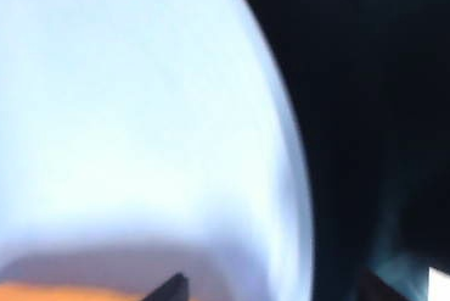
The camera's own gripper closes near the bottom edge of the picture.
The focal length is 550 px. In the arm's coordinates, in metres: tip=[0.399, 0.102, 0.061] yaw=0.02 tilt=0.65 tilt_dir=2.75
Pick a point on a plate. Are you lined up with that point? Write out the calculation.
Plate: at (291, 233)
Going straight down, the gripper lands at: (336, 257)
Offset right in the image ≈ -0.008 m
Offset up in the image ≈ 0.008 m
Image right, in the arm's axes = (cos(yaw), sin(yaw)) = (cos(0.02), sin(0.02)) = (1.000, 0.020)
Image up, in the arm's axes = (-sin(yaw), cos(yaw)) = (-0.020, 1.000)
Move = offset right × image right + offset up × image up = -0.008 × (1.000, 0.020) + 0.008 × (-0.020, 1.000) = (-0.008, 0.008) m
Target = tip + move = (0.399, 0.102) + (-0.008, 0.008) = (0.391, 0.110) m
Distance to move = √((-0.008)² + 0.008²) = 0.011 m
Lined up (within 0.02 m)? 0.011 < 0.02, so yes
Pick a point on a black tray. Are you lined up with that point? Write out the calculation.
Black tray: at (420, 85)
Going straight down, the gripper lands at: (336, 257)
Offset right in the image ≈ 0.021 m
Offset up in the image ≈ 0.047 m
Image right, in the arm's axes = (cos(yaw), sin(yaw)) = (cos(0.02), sin(0.02)) = (1.000, 0.020)
Image up, in the arm's axes = (-sin(yaw), cos(yaw)) = (-0.020, 1.000)
Move = offset right × image right + offset up × image up = 0.021 × (1.000, 0.020) + 0.047 × (-0.020, 1.000) = (0.020, 0.047) m
Target = tip + move = (0.399, 0.102) + (0.020, 0.047) = (0.419, 0.149) m
Distance to move = √(0.020² + 0.047²) = 0.051 m
Lined up (within 0.02 m)? 0.051 ≥ 0.02, so no
